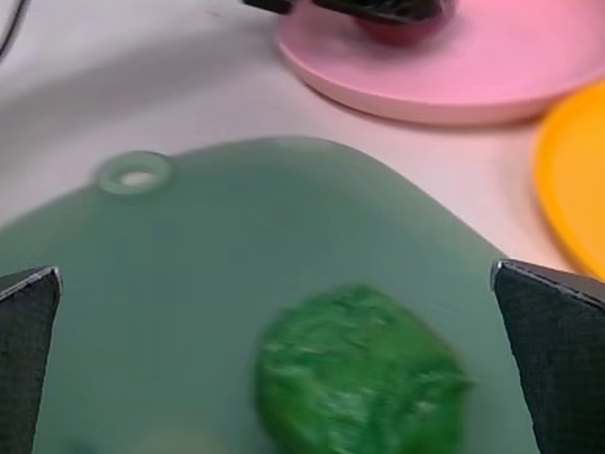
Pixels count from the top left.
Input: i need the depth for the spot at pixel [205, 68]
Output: 36.5 centimeters.
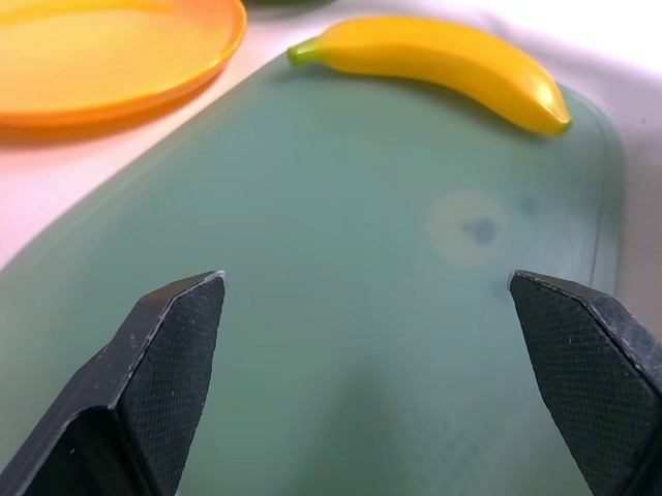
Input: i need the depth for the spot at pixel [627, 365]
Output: 6.2 centimeters.
